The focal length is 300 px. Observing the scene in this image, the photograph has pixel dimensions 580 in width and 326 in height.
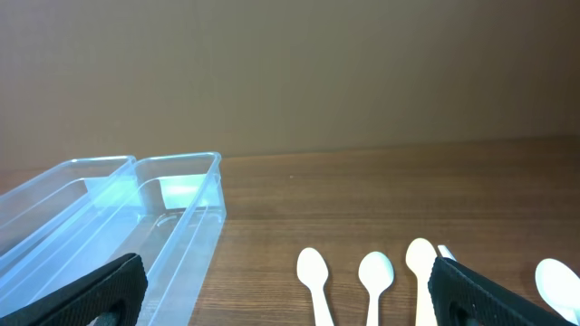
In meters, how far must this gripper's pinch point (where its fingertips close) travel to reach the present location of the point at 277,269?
0.262

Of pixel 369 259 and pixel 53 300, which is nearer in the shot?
pixel 53 300

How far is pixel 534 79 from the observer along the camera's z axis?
0.530m

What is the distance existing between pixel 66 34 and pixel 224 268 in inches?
21.96

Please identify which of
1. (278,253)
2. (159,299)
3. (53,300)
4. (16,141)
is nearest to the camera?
(53,300)

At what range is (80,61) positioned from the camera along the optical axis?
58.7 centimetres

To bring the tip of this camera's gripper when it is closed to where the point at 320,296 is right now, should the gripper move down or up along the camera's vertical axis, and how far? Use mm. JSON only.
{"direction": "down", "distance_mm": 99}

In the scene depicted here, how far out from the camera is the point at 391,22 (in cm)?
50.8

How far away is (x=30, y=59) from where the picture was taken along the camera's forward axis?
0.595m

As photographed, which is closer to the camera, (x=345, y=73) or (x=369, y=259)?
(x=369, y=259)

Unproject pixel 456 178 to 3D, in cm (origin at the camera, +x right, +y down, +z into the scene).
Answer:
(27.4, 2.8, 47.4)

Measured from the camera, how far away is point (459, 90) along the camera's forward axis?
551 mm

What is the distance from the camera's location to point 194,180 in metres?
0.440

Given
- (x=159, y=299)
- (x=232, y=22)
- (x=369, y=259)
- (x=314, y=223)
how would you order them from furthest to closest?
(x=232, y=22) → (x=314, y=223) → (x=369, y=259) → (x=159, y=299)

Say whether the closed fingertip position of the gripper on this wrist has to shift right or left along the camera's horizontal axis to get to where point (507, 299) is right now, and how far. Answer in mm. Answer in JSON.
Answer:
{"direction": "right", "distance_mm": 50}

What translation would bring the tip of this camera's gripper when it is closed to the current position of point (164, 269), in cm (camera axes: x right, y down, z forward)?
(-10.2, 5.5, 14.9)

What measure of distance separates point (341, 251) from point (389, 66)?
362 mm

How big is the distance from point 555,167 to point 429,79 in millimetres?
249

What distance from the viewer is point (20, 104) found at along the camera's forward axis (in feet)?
2.114

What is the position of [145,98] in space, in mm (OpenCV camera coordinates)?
(-297, -133, 613)

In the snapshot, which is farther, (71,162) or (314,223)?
(71,162)

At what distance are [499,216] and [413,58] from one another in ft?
1.000

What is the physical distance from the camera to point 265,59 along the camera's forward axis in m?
0.555

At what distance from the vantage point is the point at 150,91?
1.983 feet

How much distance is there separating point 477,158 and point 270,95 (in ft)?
1.318

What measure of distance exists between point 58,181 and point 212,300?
31.8 cm

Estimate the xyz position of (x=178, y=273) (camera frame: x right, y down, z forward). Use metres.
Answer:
(-0.101, 0.103, 0.270)
